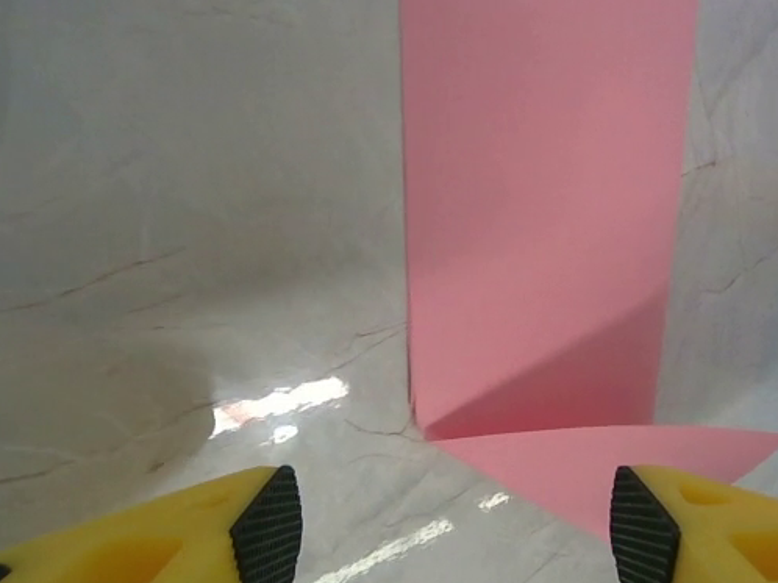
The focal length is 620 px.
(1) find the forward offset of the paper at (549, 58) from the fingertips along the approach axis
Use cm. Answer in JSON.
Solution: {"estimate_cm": 6.8}
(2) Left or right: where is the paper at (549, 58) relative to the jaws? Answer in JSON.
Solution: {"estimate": "right"}
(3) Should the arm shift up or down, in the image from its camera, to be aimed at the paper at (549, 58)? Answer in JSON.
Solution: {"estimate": "up"}
